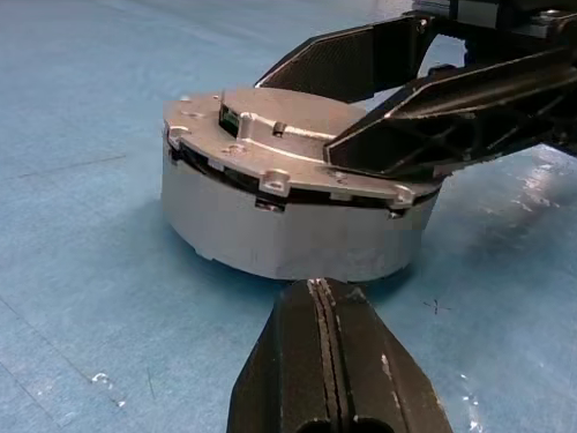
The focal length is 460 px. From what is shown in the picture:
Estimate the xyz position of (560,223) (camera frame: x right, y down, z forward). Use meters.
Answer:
(0.132, 0.004, 0.225)

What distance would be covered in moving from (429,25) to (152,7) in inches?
15.44

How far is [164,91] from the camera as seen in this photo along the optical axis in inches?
11.07

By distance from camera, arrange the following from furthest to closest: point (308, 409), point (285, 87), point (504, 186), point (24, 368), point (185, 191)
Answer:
1. point (504, 186)
2. point (285, 87)
3. point (185, 191)
4. point (24, 368)
5. point (308, 409)

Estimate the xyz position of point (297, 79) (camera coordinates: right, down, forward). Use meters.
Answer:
(0.003, -0.050, 0.171)

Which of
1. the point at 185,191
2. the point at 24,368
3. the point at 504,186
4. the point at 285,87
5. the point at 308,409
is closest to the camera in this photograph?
the point at 308,409

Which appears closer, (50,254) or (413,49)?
(50,254)

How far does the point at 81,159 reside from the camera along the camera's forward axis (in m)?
0.19

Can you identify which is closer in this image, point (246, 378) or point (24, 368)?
point (246, 378)

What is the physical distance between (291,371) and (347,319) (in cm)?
1.6

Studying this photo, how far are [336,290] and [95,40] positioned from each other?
338mm

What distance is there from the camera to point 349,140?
4.86 inches

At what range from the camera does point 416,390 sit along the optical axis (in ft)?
0.21

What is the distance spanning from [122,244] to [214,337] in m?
0.05

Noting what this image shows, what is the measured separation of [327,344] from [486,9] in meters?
0.14

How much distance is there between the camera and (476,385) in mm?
128

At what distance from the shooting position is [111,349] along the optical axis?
0.378ft

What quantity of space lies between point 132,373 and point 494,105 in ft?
0.38

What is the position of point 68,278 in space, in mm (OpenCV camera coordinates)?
(-66, 19, 134)

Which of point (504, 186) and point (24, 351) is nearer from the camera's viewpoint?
point (24, 351)

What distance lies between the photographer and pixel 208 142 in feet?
0.40

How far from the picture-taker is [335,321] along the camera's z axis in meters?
0.08

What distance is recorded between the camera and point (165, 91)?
282mm
